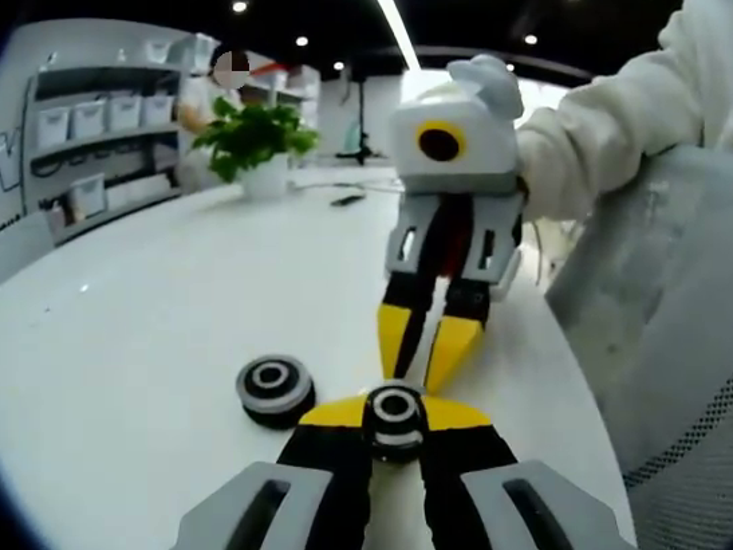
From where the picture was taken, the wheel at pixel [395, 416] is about 11.7 cm away.
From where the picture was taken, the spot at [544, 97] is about 362.3 cm away.
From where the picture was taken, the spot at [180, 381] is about 15.3 cm away.
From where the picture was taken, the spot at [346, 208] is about 59.9 cm away.
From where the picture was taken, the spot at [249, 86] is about 251.2 cm away.
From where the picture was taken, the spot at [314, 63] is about 388.7 cm away.
